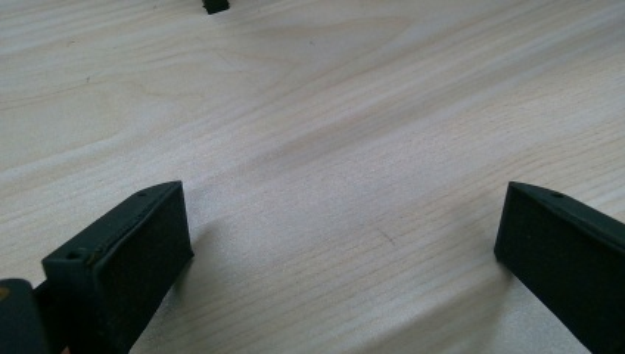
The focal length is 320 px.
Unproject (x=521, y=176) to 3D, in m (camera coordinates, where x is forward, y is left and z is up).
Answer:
(0.120, -0.079, 0.000)

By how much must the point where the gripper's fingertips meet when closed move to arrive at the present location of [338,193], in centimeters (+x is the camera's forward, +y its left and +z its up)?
(0.3, 0.0, 0.1)

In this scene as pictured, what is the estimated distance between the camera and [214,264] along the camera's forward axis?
104 millimetres

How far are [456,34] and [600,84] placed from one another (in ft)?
0.220

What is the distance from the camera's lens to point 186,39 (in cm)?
15.7

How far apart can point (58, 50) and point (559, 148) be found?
0.227m

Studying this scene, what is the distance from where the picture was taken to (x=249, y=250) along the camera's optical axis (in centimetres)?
10.6

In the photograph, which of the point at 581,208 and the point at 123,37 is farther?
the point at 123,37

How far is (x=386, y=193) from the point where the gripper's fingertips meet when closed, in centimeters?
1.8

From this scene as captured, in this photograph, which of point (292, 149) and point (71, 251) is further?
point (292, 149)

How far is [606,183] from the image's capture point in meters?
0.118

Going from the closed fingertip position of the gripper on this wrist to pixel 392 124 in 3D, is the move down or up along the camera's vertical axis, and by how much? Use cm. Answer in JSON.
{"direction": "up", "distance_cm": 2.9}

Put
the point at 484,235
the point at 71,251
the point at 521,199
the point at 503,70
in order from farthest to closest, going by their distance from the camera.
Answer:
1. the point at 503,70
2. the point at 484,235
3. the point at 521,199
4. the point at 71,251

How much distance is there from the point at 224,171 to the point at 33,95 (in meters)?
0.098

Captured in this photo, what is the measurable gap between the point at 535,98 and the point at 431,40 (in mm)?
54

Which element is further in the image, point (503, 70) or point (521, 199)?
point (503, 70)

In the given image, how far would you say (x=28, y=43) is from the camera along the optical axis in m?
0.155

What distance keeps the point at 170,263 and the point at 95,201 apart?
57 millimetres

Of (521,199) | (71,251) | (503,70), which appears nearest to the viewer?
(71,251)

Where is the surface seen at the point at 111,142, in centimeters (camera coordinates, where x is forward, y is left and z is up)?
(12.7, 8.1, 1.4)

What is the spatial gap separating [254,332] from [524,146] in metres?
0.121

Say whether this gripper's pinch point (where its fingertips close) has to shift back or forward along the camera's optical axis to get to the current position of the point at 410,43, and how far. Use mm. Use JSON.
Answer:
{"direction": "forward", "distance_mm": 42}

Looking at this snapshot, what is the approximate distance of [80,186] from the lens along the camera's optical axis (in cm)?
11.8

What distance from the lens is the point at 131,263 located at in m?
0.066

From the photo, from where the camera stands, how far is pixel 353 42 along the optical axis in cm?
15.5

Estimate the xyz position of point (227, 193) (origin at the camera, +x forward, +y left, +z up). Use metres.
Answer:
(0.116, 0.031, -0.006)

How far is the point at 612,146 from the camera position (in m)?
0.126
